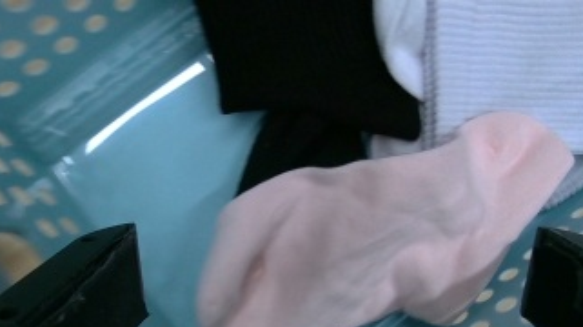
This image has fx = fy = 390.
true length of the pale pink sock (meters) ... 0.154
